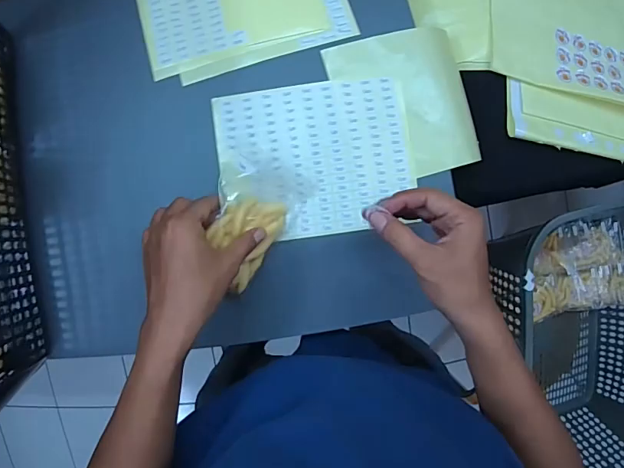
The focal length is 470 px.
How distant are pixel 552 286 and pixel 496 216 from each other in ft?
1.87

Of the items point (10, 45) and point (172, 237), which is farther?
point (10, 45)

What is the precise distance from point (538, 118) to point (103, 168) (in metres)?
0.54

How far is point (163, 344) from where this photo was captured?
1.218 ft

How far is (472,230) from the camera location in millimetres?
363

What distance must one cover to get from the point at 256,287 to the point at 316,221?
95 mm

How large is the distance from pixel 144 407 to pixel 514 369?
311 mm

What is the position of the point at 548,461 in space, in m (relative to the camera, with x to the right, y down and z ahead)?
(0.214, 0.201, 0.344)

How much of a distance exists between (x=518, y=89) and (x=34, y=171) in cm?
61.8

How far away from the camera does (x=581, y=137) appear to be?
0.54 meters

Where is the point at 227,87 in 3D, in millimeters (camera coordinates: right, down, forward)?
(-91, -161, 494)

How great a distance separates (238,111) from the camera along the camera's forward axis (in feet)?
1.62

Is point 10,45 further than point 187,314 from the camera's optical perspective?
Yes

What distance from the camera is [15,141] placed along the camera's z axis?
1.590 ft

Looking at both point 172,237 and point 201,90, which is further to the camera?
point 201,90

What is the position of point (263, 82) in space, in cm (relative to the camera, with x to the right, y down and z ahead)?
(-5.1, -16.5, 49.3)

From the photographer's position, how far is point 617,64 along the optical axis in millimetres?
551

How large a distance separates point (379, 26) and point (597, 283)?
0.73m

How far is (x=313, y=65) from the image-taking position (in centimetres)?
49.2

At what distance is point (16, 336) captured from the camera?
408 millimetres

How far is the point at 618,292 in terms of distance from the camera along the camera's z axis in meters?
0.85
